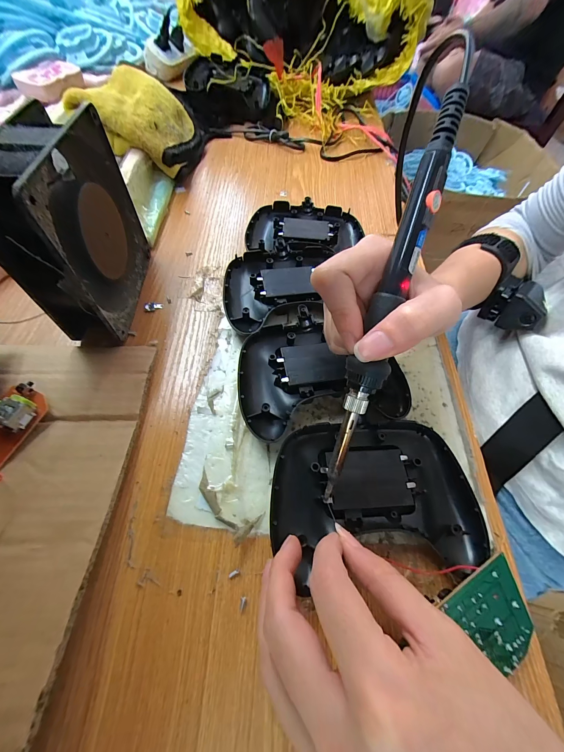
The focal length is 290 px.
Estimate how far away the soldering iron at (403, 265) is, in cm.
14.6
